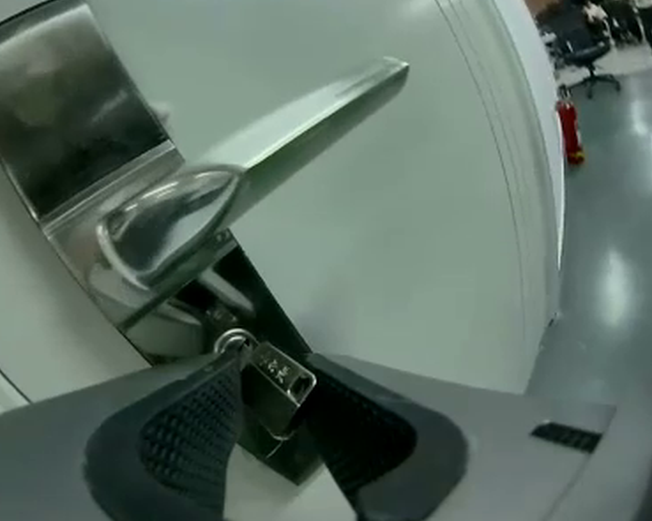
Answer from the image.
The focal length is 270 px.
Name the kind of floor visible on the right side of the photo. A smooth, shiny grey floor
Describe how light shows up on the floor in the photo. The glossy floor reflects light as soft, bright patches.
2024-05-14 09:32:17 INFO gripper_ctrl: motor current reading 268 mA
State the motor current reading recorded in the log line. The motor current reading is 268 mA.
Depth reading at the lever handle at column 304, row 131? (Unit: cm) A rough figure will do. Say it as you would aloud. Seven centimetres
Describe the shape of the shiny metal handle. It is a long, straight bar extending from a rounded, teardrop-like end.
